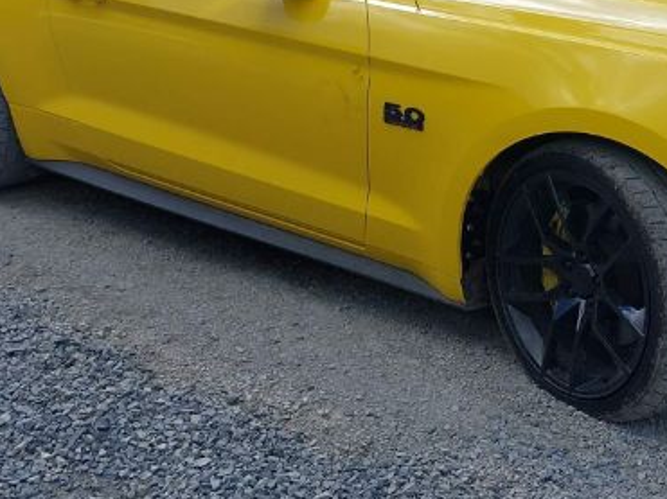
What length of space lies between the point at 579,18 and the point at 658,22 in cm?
21

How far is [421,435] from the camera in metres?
3.27

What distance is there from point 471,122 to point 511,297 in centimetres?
50

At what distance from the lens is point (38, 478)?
10.3 ft

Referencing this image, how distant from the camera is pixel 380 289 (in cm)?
420

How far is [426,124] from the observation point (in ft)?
11.2

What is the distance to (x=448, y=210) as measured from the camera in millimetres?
3435

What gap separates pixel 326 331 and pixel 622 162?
121 cm

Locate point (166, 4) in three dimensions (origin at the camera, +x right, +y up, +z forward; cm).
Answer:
(-54, 80, 408)

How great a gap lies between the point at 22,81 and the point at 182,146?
34.7 inches

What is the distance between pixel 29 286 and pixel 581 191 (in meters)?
2.01

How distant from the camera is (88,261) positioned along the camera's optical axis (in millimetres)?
4520

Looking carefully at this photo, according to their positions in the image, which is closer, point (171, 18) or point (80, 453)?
point (80, 453)

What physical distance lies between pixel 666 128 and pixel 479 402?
3.12 ft

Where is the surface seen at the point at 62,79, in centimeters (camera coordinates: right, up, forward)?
(-96, 61, 455)

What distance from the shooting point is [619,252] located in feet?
10.2

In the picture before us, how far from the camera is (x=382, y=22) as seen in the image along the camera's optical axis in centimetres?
351

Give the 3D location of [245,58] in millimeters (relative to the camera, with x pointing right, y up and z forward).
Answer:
(-269, 590, 3867)

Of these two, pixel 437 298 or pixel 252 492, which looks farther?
pixel 437 298

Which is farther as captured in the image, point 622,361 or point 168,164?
point 168,164

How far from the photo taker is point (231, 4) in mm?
3882
